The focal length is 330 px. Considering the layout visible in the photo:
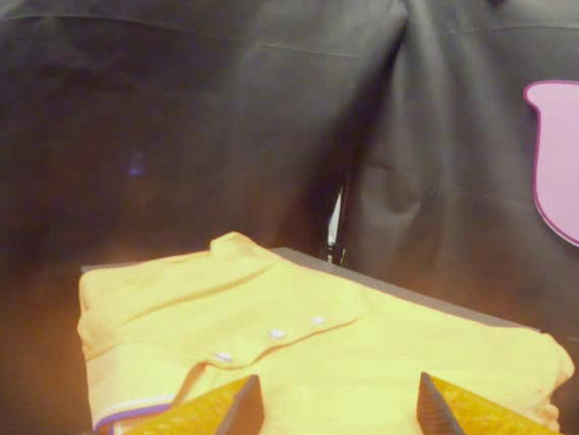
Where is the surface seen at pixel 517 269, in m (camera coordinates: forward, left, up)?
(0.434, -0.359, -0.088)

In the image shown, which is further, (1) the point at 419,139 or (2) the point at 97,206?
(1) the point at 419,139

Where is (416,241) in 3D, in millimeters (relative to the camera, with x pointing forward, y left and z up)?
(554, -222, -47)

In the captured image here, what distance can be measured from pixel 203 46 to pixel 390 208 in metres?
0.450

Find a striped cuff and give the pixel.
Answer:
[130,414]

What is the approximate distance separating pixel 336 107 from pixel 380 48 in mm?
161

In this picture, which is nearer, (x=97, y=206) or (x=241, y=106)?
(x=97, y=206)

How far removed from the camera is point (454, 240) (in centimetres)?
51.8

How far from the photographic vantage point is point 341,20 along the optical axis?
0.493 meters

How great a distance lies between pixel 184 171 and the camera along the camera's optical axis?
1.586 ft

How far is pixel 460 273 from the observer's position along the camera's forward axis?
51.3cm

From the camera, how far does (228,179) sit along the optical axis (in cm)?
51.2

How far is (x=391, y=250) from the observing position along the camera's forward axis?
1.879ft

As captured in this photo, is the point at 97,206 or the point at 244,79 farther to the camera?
the point at 244,79

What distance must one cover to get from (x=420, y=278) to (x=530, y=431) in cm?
52.1

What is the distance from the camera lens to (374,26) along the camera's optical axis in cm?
50.5

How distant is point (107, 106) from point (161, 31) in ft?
0.498

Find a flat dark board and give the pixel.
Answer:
(403, 287)

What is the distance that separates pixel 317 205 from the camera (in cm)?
59.4
